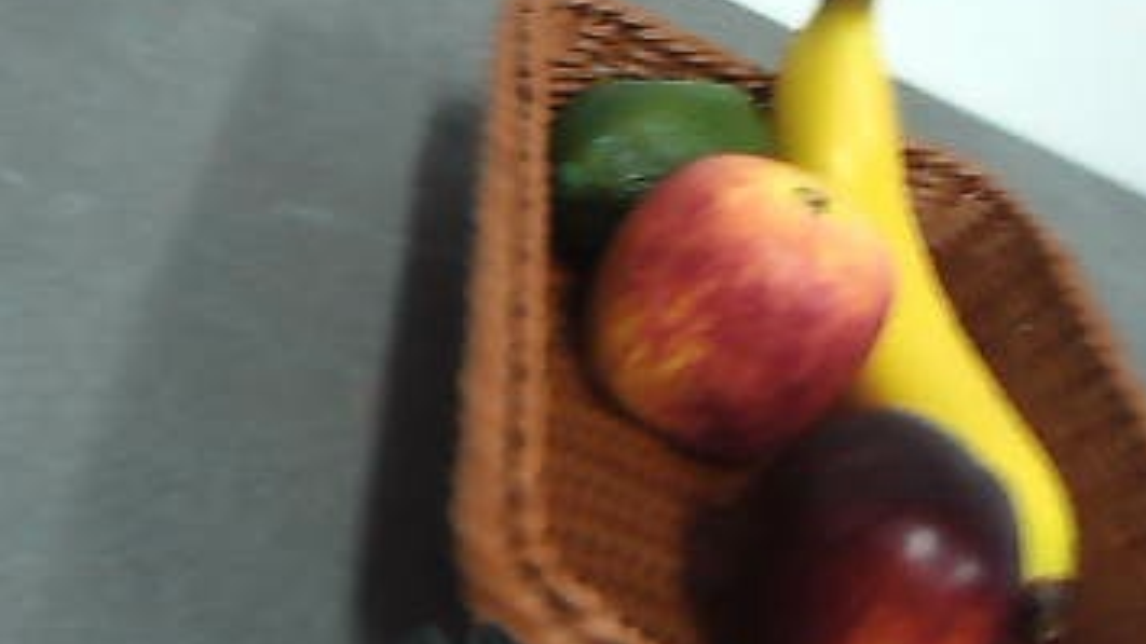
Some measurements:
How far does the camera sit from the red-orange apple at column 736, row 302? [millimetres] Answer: It's 337mm away.
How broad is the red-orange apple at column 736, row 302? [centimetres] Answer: Probably around 6.7cm.
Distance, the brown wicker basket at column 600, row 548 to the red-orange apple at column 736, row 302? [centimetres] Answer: I'd say 6.5cm.
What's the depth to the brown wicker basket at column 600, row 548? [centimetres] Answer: Roughly 32.7cm from the viewpoint.
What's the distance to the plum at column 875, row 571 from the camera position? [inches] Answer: The plum at column 875, row 571 sits about 11.1in away.
